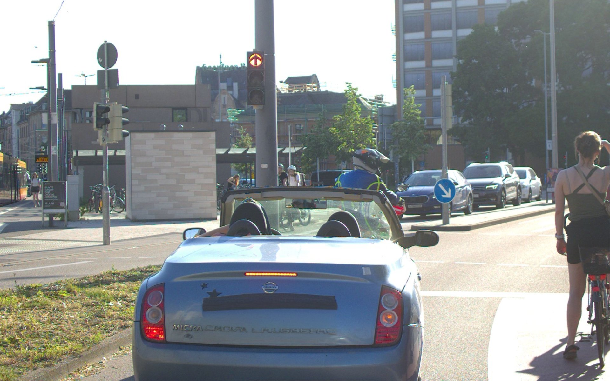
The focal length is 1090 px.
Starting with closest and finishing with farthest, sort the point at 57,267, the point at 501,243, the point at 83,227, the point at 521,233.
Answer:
1. the point at 57,267
2. the point at 501,243
3. the point at 521,233
4. the point at 83,227

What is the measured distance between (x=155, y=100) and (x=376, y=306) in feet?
221

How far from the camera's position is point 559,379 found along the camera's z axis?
26.3 ft

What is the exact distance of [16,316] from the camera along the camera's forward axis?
10.3m

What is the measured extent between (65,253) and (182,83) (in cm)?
5108

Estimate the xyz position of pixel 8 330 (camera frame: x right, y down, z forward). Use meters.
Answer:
(-2.52, 1.22, 9.29)

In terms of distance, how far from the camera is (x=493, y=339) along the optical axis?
9.88 meters

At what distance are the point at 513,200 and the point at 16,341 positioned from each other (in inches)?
1211

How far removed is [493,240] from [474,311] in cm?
1132

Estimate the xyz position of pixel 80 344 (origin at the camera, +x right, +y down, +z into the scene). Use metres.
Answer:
(-1.82, 1.28, 8.90)

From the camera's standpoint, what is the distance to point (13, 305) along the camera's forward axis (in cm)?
1083

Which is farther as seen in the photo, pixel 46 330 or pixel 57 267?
pixel 57 267

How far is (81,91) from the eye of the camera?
70996 millimetres

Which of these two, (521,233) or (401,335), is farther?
(521,233)

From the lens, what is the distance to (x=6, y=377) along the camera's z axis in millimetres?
7237

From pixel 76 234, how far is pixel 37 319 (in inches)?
683

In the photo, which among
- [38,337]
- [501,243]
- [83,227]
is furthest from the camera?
[83,227]

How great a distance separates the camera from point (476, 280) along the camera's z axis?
1505cm

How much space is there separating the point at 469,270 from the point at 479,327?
5.81m

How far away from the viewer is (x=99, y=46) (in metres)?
24.6

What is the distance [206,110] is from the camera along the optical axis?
2863 inches

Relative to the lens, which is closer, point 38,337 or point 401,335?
point 401,335

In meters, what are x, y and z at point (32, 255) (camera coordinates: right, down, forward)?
(-5.34, 1.35, 21.48)
